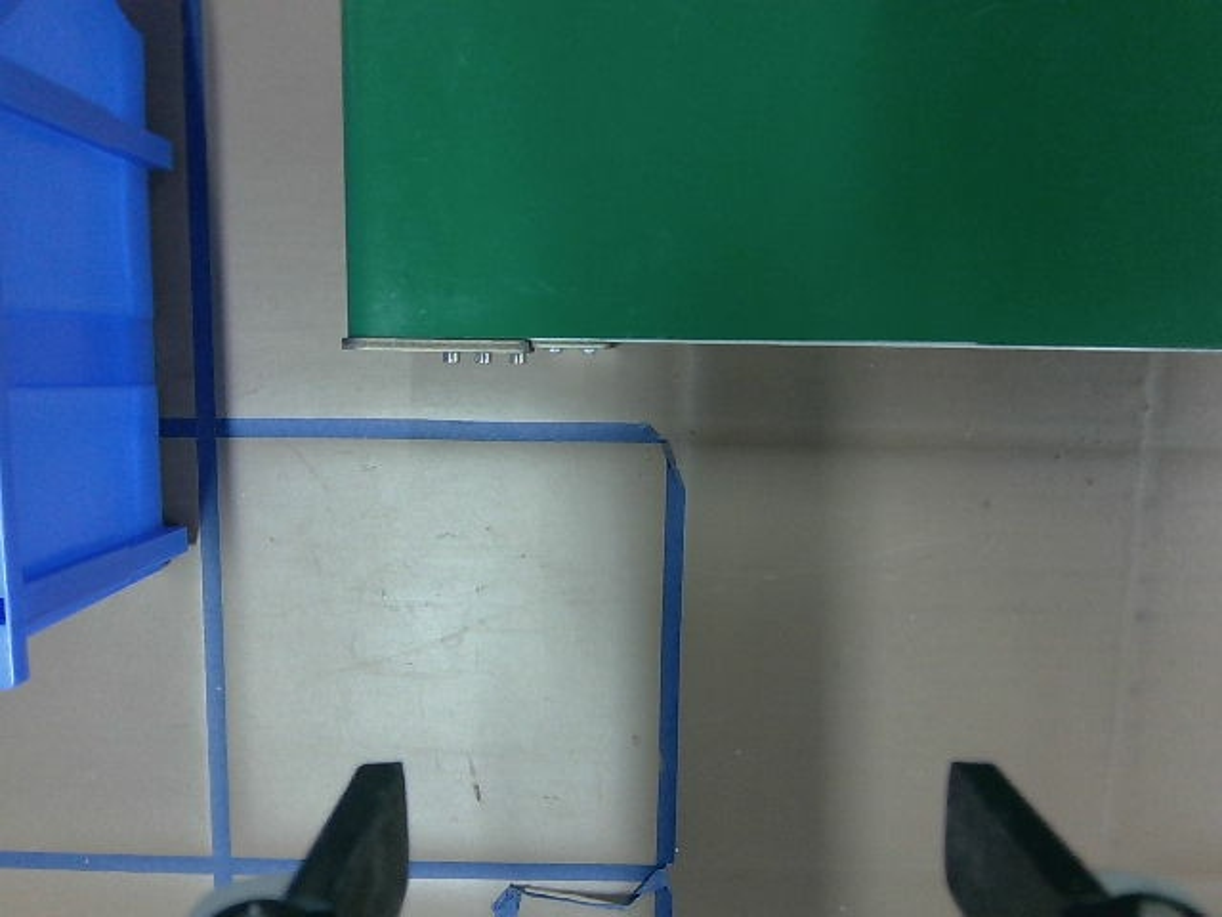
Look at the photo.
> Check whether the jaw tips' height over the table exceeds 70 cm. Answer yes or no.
No.
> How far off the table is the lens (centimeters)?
44.9 cm.
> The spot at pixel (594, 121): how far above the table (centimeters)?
6.9 cm.
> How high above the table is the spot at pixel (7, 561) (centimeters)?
13.7 cm.
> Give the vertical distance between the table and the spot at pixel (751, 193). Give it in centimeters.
6.9 cm.
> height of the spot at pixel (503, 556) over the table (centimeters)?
0.0 cm.
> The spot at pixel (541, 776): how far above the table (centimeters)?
0.0 cm.
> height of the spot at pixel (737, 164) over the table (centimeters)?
6.9 cm.
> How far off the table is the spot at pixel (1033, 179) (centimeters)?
6.9 cm.
